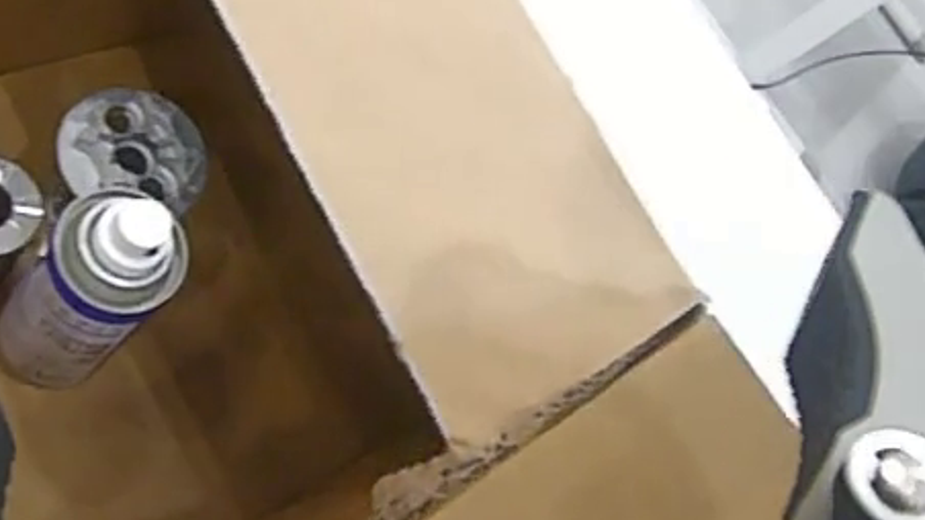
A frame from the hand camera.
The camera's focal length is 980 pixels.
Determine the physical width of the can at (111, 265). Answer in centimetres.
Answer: 4
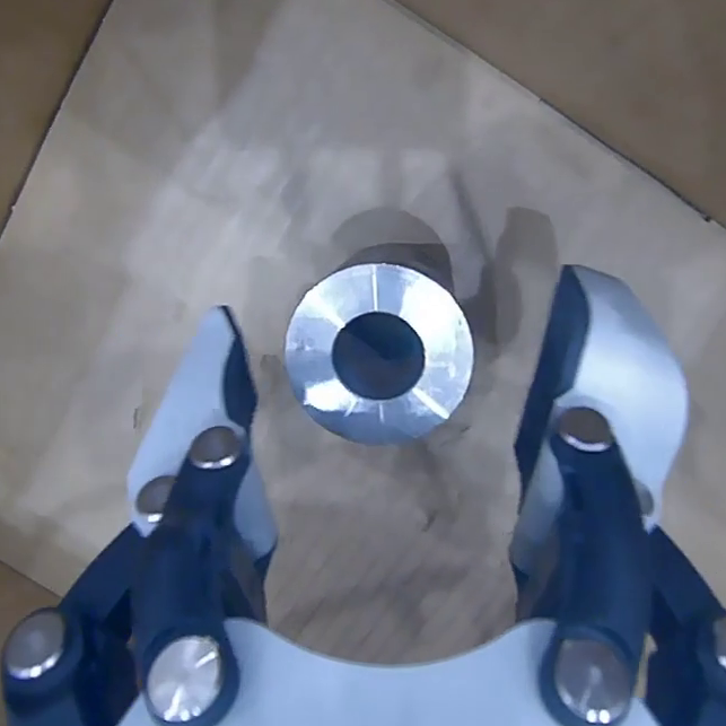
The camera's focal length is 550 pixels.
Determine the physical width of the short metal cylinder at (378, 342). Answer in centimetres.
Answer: 4
